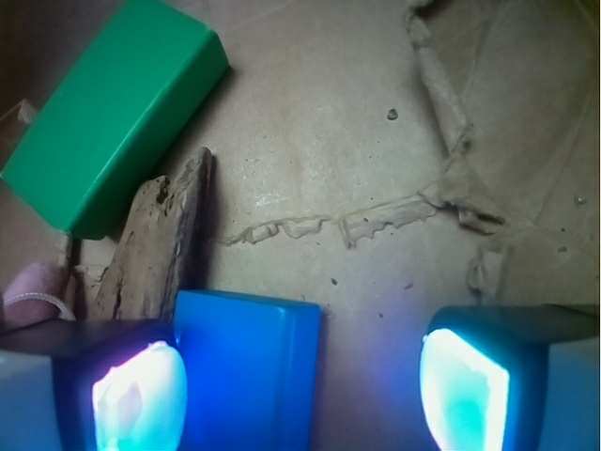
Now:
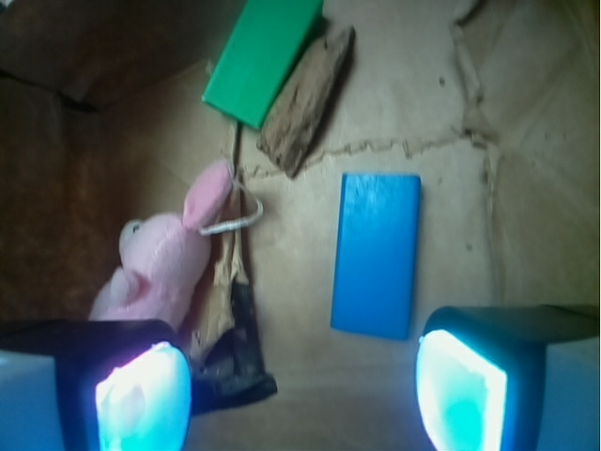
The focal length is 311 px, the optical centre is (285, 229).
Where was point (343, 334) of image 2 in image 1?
out of view
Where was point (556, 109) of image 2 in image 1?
[586, 157]
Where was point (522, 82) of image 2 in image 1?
[531, 113]
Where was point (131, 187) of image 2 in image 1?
out of view
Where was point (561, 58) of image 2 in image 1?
[583, 74]
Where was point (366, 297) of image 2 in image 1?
out of view
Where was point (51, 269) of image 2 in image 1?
out of view
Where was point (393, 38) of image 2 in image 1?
[314, 51]
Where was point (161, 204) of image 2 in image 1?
out of view
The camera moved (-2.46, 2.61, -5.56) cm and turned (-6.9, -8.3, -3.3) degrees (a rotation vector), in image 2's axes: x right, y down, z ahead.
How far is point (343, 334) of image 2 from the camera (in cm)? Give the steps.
Same point in image 1: out of view, so can't triangulate
Depth ≈ 13.1 cm
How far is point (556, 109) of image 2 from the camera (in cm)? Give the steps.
Same point in image 1: (586, 157)
Lens distortion: too large to triangulate
Depth ≈ 10.5 cm
